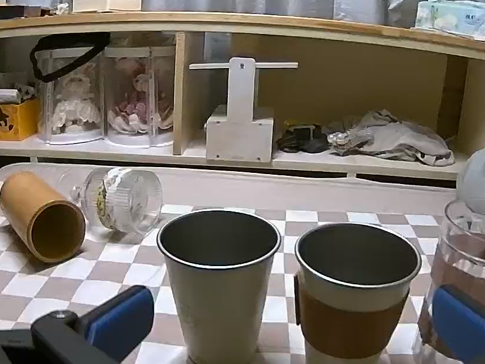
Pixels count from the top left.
The distance between the lens and the plain steel cup @ (220, 254) is 0.323 m.
A gripper closing on the plain steel cup @ (220, 254) needs an opening of about 0.065 m.
